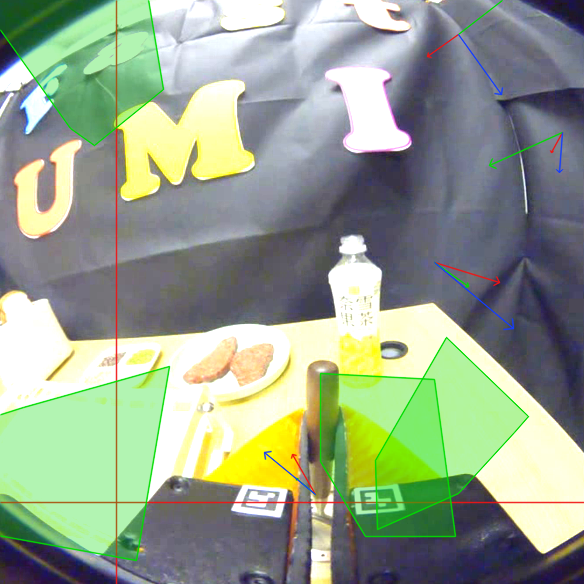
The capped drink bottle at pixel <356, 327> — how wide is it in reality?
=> About 1.8 in.
